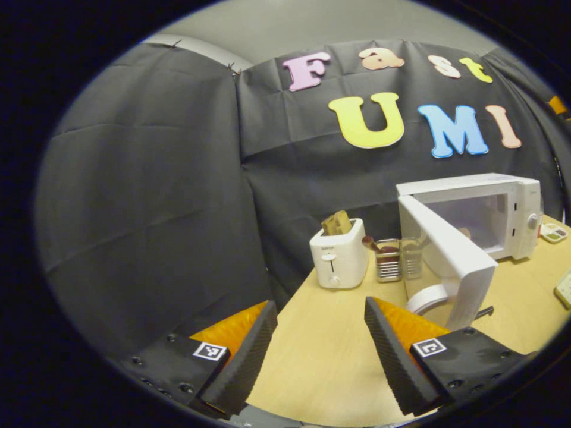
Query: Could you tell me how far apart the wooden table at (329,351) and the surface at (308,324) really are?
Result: About 10.9 cm
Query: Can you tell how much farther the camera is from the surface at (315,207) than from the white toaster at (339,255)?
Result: About 37.9 cm
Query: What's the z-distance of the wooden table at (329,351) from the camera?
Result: About 28.2 cm
